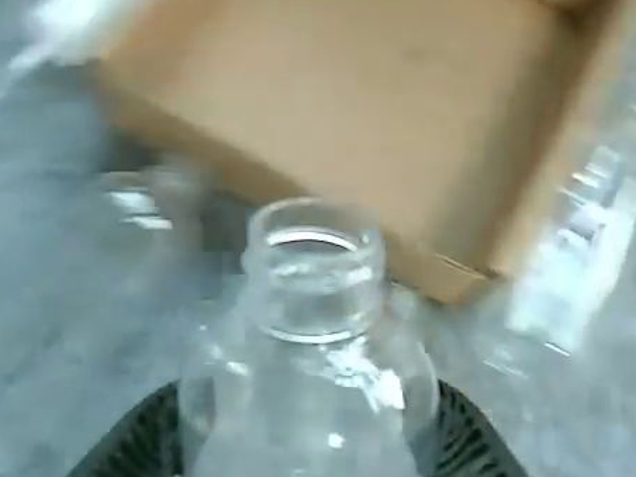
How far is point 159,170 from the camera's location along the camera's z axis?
21.6 centimetres

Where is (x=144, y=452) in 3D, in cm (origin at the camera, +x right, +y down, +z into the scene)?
(-2.8, 3.4, 10.1)

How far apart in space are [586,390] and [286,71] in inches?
6.61

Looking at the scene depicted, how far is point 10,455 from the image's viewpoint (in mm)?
199

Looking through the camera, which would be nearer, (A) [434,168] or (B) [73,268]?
(B) [73,268]

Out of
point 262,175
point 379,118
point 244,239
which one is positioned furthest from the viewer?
point 379,118

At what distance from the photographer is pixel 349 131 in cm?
25.4

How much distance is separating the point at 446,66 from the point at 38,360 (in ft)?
0.637

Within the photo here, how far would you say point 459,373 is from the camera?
0.223 m

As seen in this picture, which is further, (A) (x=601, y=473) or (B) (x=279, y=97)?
(B) (x=279, y=97)

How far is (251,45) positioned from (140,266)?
4.03 inches

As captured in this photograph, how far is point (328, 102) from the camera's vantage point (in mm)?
258

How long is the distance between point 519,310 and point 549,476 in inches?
2.32

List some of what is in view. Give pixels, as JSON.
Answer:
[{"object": "clear bottle", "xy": [313, 338]}]

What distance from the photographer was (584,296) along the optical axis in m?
0.239

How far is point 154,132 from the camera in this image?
226mm

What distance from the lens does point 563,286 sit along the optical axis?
0.786 ft

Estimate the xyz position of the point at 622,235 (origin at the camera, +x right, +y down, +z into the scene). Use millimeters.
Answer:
(121, -1, 250)
